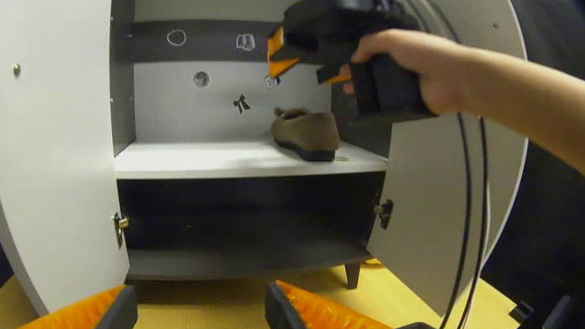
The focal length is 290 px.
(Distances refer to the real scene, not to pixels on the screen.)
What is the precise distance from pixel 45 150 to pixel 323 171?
38.7 centimetres

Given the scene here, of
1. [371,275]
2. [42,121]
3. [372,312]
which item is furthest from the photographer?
[371,275]

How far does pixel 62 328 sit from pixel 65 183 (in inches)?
7.32

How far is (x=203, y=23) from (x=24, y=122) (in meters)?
0.560

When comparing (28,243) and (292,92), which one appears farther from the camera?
(292,92)

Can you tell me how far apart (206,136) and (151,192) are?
212 millimetres

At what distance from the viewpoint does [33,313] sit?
11.67 inches

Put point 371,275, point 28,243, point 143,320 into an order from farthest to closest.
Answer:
point 371,275
point 143,320
point 28,243

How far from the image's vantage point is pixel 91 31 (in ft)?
0.778

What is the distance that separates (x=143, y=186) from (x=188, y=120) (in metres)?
0.221

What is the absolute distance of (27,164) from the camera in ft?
0.436

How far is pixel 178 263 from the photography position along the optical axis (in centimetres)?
43.4

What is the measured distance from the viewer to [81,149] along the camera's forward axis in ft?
0.776

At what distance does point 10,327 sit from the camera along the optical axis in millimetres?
229

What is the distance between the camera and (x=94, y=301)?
9.8 cm

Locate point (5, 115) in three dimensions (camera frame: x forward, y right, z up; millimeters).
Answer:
(103, -175, 36)

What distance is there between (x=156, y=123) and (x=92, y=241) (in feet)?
1.374

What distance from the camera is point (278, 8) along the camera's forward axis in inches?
24.19

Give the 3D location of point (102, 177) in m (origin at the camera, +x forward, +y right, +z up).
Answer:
(0.301, -0.242, -0.021)

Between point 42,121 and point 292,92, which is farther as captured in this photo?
point 292,92

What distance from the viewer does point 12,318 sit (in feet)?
0.825

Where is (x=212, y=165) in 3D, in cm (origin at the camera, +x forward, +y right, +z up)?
(41.1, -12.1, -0.3)
